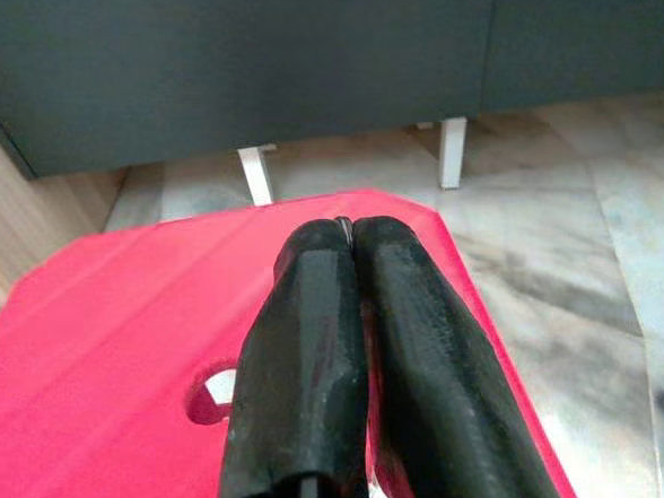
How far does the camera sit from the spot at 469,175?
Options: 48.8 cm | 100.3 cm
100.3 cm
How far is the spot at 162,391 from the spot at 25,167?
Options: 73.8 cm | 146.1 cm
73.8 cm
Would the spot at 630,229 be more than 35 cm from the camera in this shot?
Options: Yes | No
Yes
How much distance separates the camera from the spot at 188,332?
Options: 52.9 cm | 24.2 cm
24.2 cm
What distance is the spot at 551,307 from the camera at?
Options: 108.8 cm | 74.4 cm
74.4 cm
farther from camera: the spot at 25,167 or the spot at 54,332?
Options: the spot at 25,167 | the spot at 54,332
the spot at 25,167
